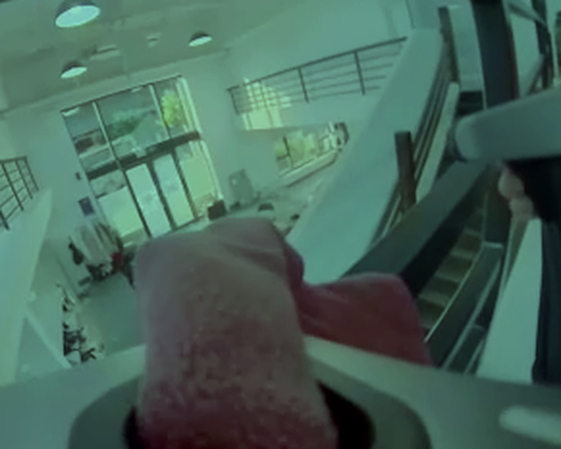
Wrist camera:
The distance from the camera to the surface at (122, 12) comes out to 418 cm.
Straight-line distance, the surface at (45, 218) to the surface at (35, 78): 328 cm.
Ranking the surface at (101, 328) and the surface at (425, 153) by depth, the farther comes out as the surface at (101, 328).
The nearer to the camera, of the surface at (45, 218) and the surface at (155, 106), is the surface at (45, 218).
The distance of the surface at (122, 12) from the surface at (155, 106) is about 259 cm.
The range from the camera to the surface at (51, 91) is 461 cm.
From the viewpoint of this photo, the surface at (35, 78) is 429 cm away.
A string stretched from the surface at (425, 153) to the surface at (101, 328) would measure 596 cm.
